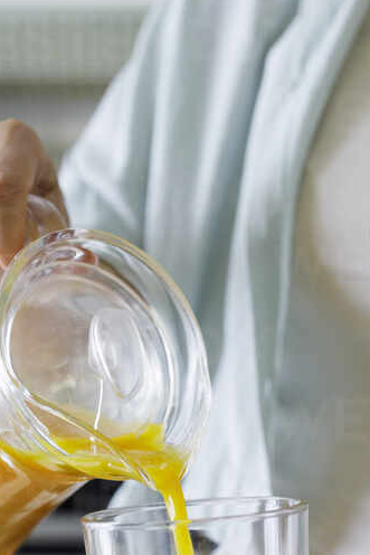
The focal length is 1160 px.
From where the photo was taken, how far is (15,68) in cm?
185

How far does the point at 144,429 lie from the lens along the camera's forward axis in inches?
18.9

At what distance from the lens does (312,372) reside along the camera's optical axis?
0.65 metres

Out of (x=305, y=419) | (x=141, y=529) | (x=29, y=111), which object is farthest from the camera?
(x=29, y=111)

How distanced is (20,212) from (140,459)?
5.5 inches

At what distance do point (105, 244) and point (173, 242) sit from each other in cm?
21

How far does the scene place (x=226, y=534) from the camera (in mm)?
426

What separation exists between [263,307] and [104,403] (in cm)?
18

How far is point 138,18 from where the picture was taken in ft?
5.85

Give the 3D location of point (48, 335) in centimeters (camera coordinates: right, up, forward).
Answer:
(-6, -2, 50)

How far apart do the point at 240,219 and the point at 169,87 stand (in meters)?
0.10

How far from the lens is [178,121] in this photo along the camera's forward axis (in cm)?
71

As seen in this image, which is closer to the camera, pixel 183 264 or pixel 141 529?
pixel 141 529

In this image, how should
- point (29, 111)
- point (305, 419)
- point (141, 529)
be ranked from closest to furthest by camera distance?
1. point (141, 529)
2. point (305, 419)
3. point (29, 111)

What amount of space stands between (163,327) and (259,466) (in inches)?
6.0

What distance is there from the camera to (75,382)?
0.49 metres

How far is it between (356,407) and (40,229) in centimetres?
20

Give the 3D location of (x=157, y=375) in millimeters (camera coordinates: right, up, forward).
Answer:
(-12, -42, 501)

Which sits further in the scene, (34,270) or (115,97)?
(115,97)

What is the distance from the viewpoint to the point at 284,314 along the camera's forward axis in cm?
64

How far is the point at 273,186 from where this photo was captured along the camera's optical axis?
645 mm

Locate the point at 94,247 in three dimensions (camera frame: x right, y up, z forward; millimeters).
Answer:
(-39, 13, 502)

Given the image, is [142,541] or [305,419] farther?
[305,419]
